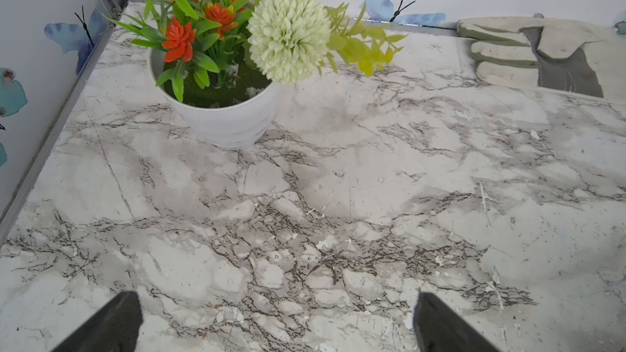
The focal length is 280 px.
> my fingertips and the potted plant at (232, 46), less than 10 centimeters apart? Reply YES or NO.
NO
